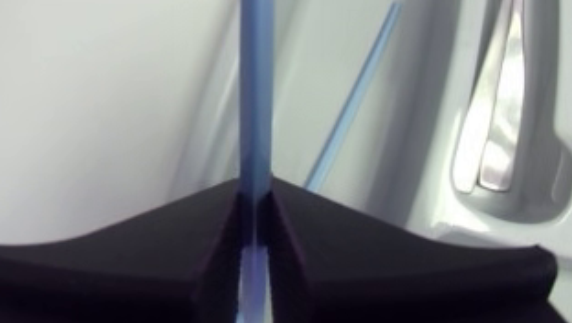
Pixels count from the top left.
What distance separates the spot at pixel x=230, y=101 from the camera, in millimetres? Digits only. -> 150
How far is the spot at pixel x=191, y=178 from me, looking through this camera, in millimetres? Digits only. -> 148
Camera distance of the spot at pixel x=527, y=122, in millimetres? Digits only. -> 183
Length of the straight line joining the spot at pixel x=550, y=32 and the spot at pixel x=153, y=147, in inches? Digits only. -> 8.2
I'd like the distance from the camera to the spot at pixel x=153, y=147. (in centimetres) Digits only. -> 19.6
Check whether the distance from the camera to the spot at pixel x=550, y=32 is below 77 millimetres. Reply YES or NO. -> NO
